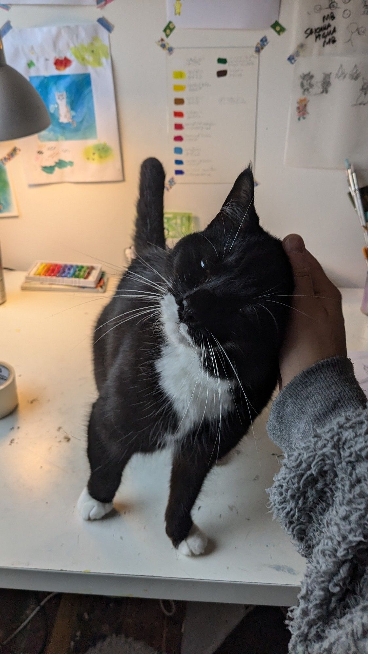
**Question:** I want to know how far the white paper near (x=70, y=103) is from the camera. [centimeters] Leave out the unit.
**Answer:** 102.6

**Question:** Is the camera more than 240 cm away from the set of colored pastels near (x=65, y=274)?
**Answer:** Nope

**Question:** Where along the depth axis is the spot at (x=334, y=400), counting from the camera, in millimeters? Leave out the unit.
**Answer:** 597

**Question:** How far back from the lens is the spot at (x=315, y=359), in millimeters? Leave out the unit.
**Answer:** 630

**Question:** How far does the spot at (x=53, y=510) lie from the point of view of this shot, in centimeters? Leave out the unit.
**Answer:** 74.6

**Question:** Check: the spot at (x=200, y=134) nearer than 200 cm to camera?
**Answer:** Yep

